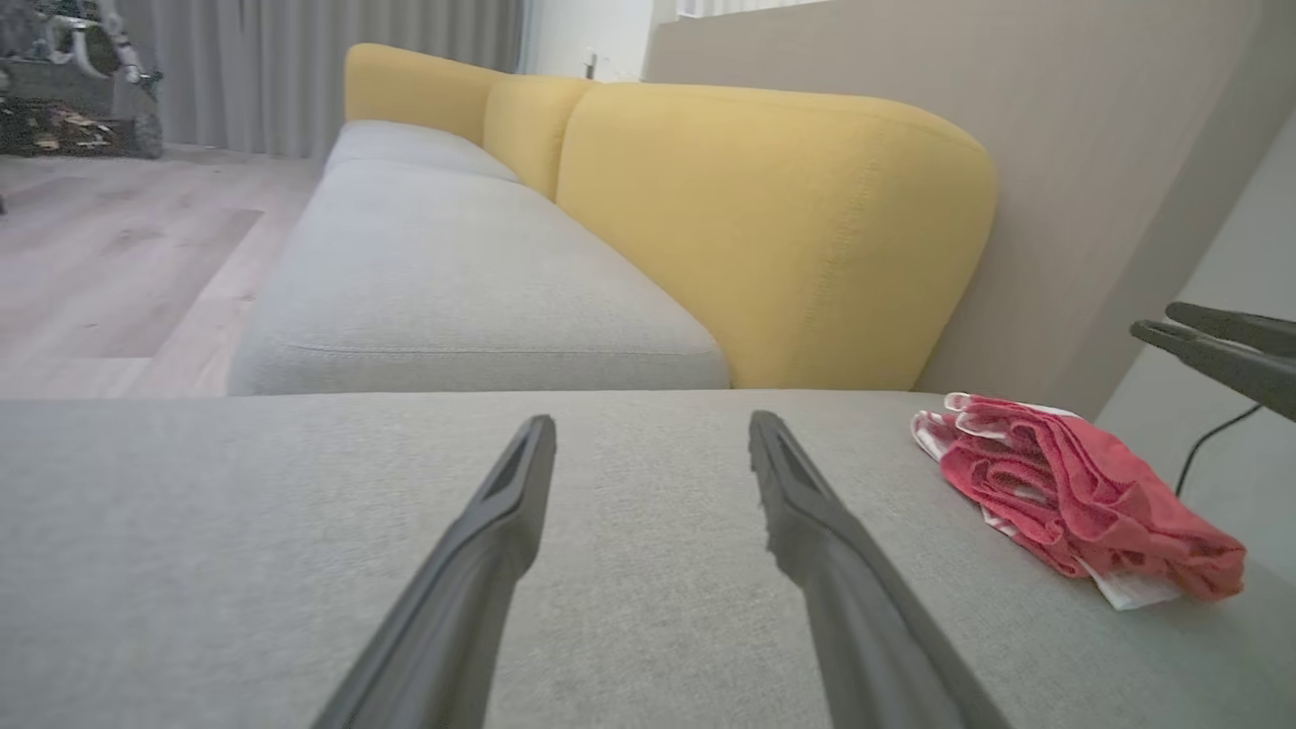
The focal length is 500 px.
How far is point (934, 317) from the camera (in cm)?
70.9
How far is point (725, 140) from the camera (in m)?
0.770
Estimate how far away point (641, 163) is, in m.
1.000
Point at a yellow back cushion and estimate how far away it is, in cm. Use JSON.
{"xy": [790, 204], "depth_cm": 64.2}
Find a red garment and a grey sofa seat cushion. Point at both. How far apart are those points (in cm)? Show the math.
Red garment: pixel (1055, 477), depth ~ 29.9 cm
Grey sofa seat cushion: pixel (448, 290), depth ~ 56.3 cm
Difference across the image ~ 50.9 cm
Depth difference = 56.3 - 29.9 = 26.4 cm
Total distance = sqrt(difference across the image**2 + depth difference**2) = sqrt(50.9**2 + 26.4**2) = 57.3 cm
